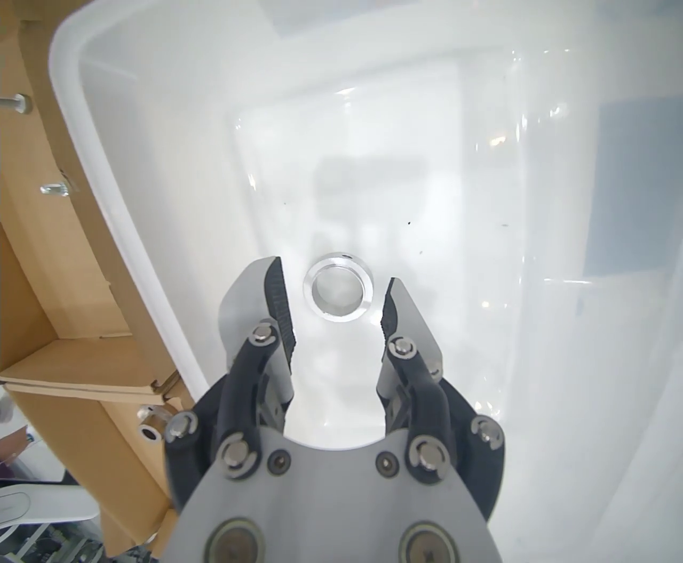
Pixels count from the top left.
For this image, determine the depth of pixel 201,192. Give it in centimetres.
I'd say 17.8 cm.
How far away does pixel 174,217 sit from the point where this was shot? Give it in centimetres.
It's 18.7 cm away.
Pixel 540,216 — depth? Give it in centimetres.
Depth: 15.2 cm.
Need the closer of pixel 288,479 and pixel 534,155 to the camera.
Pixel 288,479.
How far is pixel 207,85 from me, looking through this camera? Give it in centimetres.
Pixel 207,85 sits about 15.1 cm away.
